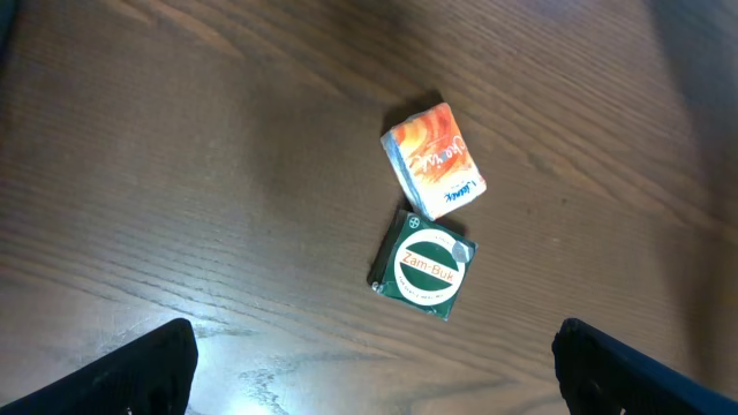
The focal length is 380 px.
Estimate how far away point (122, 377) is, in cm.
6.9
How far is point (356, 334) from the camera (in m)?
0.28
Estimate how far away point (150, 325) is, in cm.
24.1
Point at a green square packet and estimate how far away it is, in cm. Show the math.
Location: (427, 254)
Edge pixels: (382, 247), (463, 281)
Apparent size = sqrt((463 - 382)**2 + (281 - 247)**2) = 88 px
Physical size ~ 6.5 cm
Distance = focal length * physical size / apparent size = 380 * 6.5 / 88 = 28.1 cm
